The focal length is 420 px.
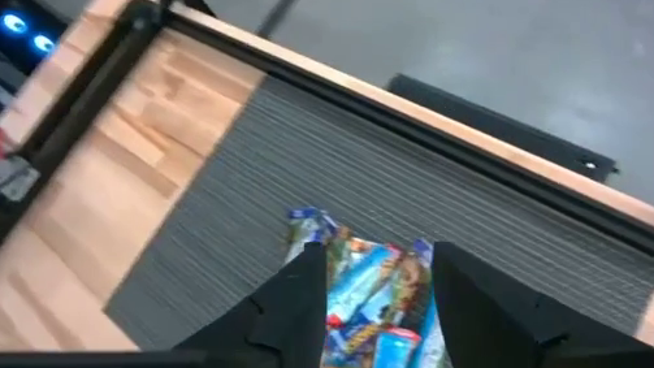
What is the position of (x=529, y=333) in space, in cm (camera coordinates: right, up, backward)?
(2.9, -2.2, -5.9)

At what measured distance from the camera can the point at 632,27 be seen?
1.24 m

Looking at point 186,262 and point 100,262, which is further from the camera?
point 100,262

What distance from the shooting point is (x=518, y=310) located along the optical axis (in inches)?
2.62

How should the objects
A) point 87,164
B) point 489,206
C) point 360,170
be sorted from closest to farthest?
point 489,206
point 360,170
point 87,164

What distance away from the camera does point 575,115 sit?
1.20 metres

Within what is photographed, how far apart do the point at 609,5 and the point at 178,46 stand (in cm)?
132.3

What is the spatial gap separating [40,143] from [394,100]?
52.8 centimetres

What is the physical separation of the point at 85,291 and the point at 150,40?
1.226ft

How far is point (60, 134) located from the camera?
2.074 ft

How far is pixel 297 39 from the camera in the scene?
1.65 meters

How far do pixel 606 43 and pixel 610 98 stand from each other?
0.624 ft

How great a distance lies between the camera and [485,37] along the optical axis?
4.542 ft

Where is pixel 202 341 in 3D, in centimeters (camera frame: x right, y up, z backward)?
(-1.8, -2.3, -6.2)

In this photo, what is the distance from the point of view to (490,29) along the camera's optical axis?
138.9 cm

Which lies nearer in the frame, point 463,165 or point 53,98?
point 463,165

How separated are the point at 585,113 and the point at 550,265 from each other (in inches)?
40.21

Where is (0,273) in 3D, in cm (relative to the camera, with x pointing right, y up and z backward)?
(-45.1, -12.5, -60.1)

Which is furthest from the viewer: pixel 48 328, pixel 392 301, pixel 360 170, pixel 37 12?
pixel 37 12

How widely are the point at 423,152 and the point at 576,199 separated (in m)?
0.15

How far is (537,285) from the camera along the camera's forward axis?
373 millimetres

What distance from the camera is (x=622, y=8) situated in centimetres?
126.9

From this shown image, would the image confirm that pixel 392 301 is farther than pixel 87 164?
No
